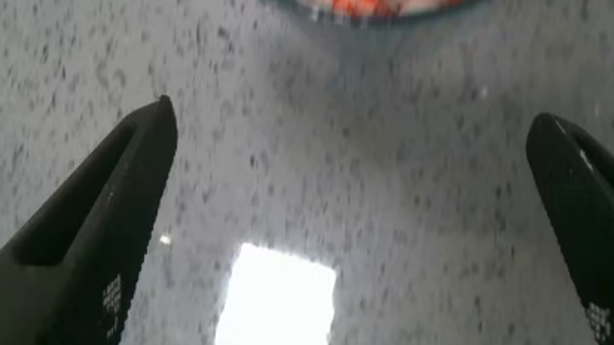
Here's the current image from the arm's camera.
Estimate the distance between the camera and point (182, 60). (in centimeters) Tell me briefly. Somewhere near 20.2 centimetres.
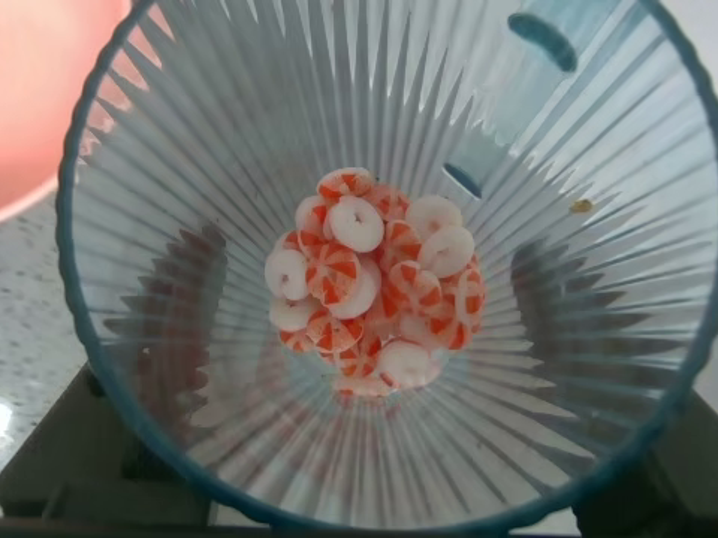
Estimate the distance between the camera and point (26, 230). (in centimeters) Tell me briefly. Somewhere near 20.3 centimetres.
